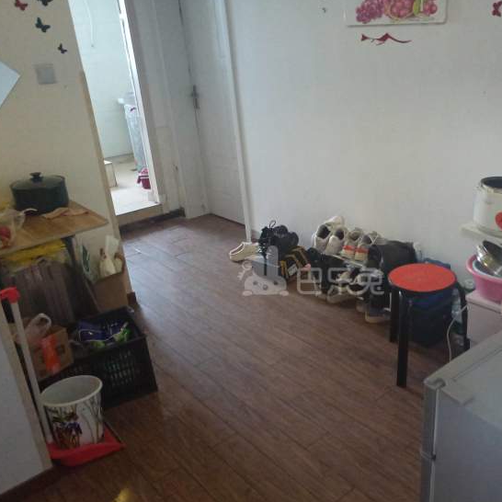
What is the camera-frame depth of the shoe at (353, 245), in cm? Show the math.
Edge pixels: (357, 228), (346, 258)
Real span parallel to the image plane ≈ 18.1 cm
Span in pixels = √((357 - 346)² + (258 - 228)²) = 32 px
Focal length ≈ 550 px
Depth = focal length · real span / span in pixels = 550 · 18.1 / 32 = 311.1 cm
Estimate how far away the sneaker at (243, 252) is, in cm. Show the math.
Edge pixels: (228, 257), (258, 244)
Real span parallel to the image plane ≈ 22.8 cm
Span in pixels = √((258 - 228)² + (257 - 244)²) = 33 px
Depth = focal length · real span / span in pixels = 550 · 22.8 / 33 = 380.0 cm
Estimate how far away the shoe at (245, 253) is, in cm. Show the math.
Edge pixels: (228, 257), (258, 244)
Real span parallel to the image plane ≈ 22.8 cm
Span in pixels = √((258 - 228)² + (257 - 244)²) = 33 px
Depth = focal length · real span / span in pixels = 550 · 22.8 / 33 = 380.0 cm
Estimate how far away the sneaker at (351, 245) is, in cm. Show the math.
Edge pixels: (357, 228), (346, 258)
Real span parallel to the image plane ≈ 18.2 cm
Span in pixels = √((357 - 346)² + (258 - 228)²) = 32 px
Depth = focal length · real span / span in pixels = 550 · 18.2 / 32 = 312.8 cm
